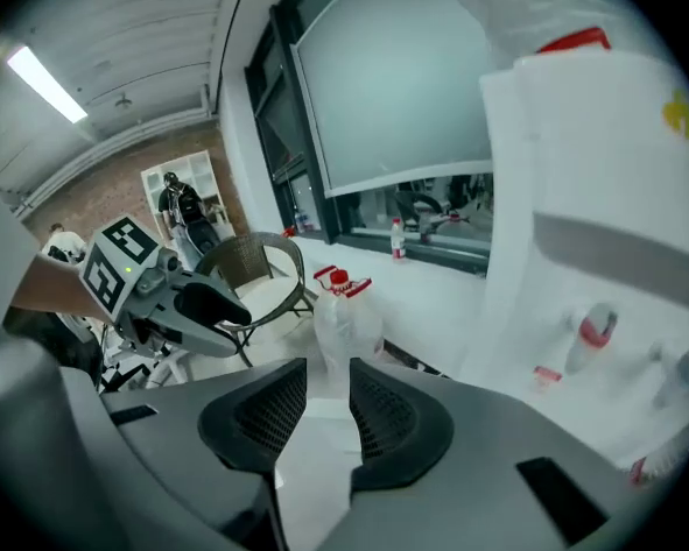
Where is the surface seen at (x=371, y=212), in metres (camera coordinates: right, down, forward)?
(0.188, -0.436, 1.180)

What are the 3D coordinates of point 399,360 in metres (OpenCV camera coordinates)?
(0.268, 0.411, 0.797)

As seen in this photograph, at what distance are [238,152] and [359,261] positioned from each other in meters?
1.912

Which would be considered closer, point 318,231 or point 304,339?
point 304,339

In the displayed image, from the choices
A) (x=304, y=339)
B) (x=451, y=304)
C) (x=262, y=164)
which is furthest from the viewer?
(x=262, y=164)

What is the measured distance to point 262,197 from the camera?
1813mm

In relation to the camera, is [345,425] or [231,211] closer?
[345,425]

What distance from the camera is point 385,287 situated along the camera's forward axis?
0.774 meters

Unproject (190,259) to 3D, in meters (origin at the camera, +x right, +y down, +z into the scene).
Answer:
(-1.645, -0.171, 1.508)

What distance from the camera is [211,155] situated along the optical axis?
203.3 cm

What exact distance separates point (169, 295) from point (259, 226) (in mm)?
2225

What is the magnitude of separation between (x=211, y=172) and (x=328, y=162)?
2151mm

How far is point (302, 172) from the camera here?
1.421 meters

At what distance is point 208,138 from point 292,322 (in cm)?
316.4

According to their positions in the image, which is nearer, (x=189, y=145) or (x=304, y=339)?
(x=304, y=339)

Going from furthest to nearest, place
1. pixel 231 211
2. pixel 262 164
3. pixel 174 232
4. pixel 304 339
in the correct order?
pixel 231 211
pixel 262 164
pixel 174 232
pixel 304 339

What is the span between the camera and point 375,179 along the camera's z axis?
3.023 feet

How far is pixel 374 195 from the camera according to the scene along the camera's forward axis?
1.072 meters

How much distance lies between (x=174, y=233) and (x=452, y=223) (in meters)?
2.405

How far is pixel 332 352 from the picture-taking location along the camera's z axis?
0.638 meters

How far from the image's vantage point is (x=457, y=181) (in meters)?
0.683

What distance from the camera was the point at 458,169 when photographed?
58.6 centimetres

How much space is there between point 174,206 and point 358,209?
1.812 m
